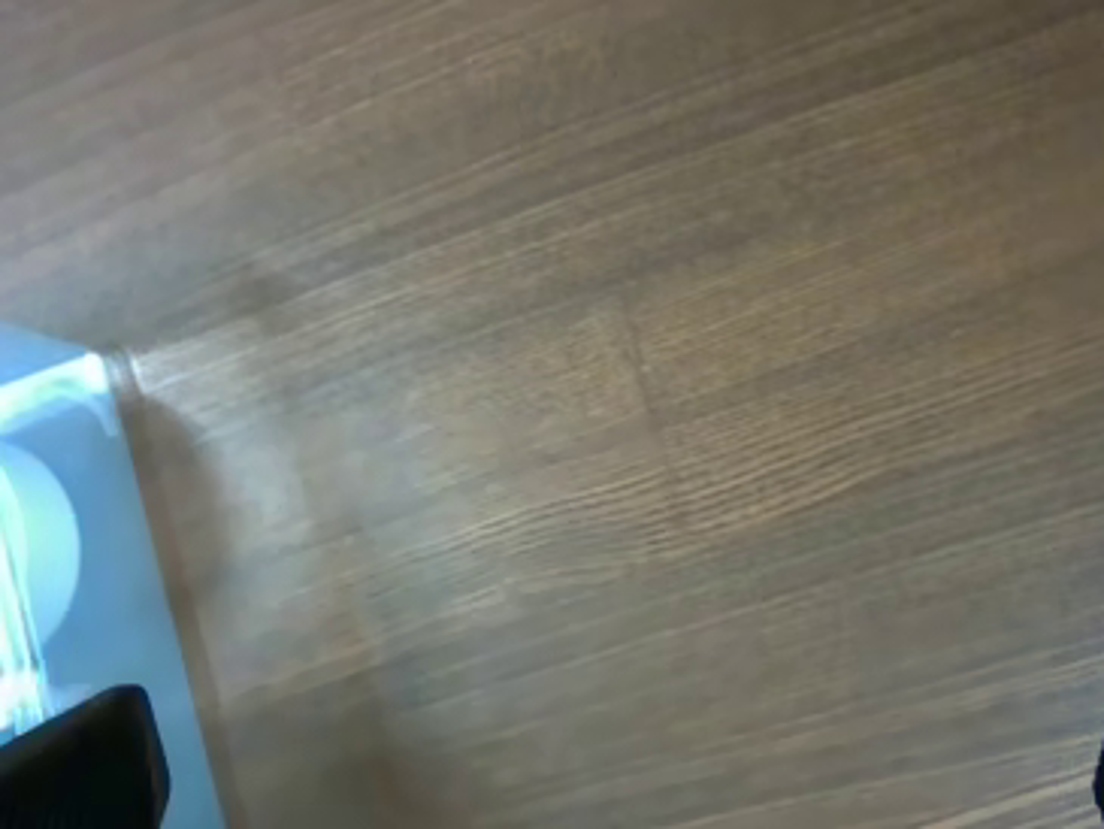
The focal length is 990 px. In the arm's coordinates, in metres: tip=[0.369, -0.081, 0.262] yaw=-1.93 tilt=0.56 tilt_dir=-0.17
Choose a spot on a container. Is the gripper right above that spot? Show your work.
Container: at (31, 591)
Going straight down, the gripper lands at: (746, 556)
Offset right in the picture ≈ -0.240 m
Offset up in the picture ≈ -0.011 m
Picture right, in the arm's axes = (cos(yaw), sin(yaw)) = (cos(-1.93), sin(-1.93)) = (-0.352, -0.936)
Picture up, in the arm's axes = (-sin(yaw), cos(yaw)) = (0.936, -0.352)
Move = offset right · picture right + offset up · picture up = -0.240 · (-0.352, -0.936) + (-0.011) · (0.936, -0.352) = (0.074, 0.229) m
New position = tip + move = (0.369, -0.081) + (0.074, 0.229) = (0.443, 0.148) m
Length of the move = √(0.074² + 0.229²) = 0.241 m
Lined up (within 0.02 m)? 0.241 ≥ 0.02, so no
